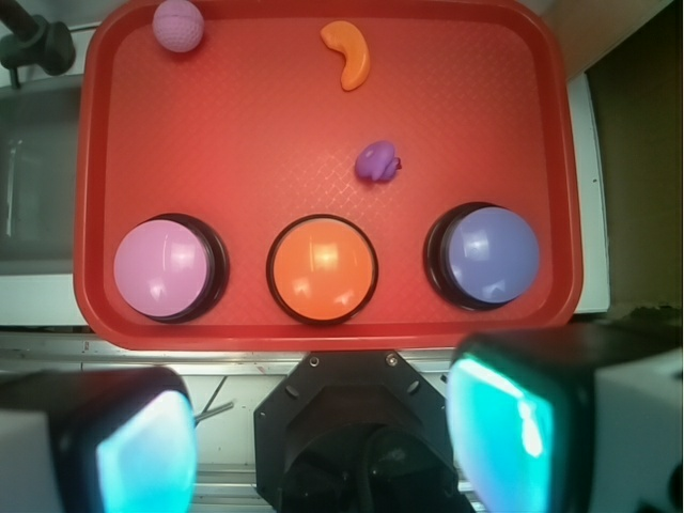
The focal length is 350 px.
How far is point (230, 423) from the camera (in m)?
0.28
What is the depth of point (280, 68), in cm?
29.8
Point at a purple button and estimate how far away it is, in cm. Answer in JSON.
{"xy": [490, 254], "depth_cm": 25.4}
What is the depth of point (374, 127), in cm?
29.7
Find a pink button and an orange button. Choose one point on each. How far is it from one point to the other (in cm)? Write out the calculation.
Pink button: at (161, 268), depth ≈ 24.8 cm
Orange button: at (321, 268), depth ≈ 25.0 cm
Offset across the image ≈ 11.3 cm
Depth offset = 25.0 − 24.8 = 0.2 cm
Total distance = √(offset across the image² + depth offset²) = √(11.3² + 0.2²) = 11.3 cm
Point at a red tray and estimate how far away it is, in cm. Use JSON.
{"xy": [215, 129], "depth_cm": 29.5}
